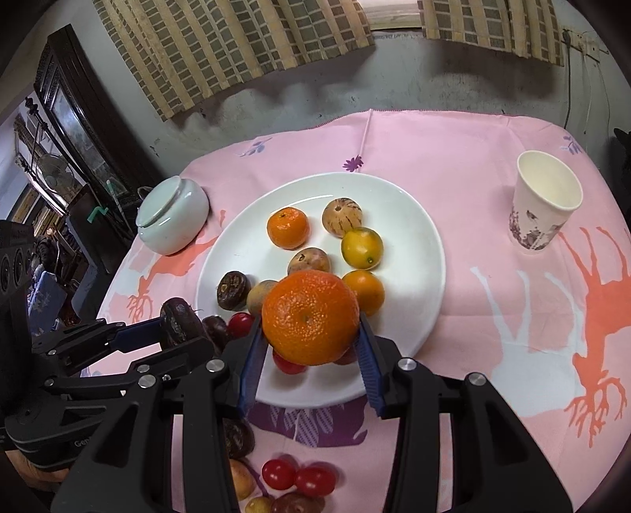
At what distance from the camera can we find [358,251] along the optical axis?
0.679 feet

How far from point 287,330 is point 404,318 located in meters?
0.125

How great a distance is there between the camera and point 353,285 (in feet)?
0.620

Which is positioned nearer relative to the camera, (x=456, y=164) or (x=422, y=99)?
(x=456, y=164)

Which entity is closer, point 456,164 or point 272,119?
point 456,164

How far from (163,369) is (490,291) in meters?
0.250

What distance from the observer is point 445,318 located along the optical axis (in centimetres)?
18.2

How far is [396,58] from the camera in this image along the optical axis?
1.786 ft

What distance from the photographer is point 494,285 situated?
175 millimetres

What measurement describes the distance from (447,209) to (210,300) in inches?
11.16

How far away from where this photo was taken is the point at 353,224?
23.4 centimetres

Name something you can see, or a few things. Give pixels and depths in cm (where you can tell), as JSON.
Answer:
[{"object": "large orange", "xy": [310, 316], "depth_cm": 10.0}, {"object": "paper cup", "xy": [544, 205]}]

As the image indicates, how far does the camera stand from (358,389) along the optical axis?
0.150 m

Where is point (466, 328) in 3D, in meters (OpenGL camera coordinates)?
(0.130, -0.060, -0.169)

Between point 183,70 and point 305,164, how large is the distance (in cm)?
76.9

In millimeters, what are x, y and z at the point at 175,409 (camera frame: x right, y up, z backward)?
(-48, -53, -62)

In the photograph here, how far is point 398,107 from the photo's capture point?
703mm

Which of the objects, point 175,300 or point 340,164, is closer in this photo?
point 175,300
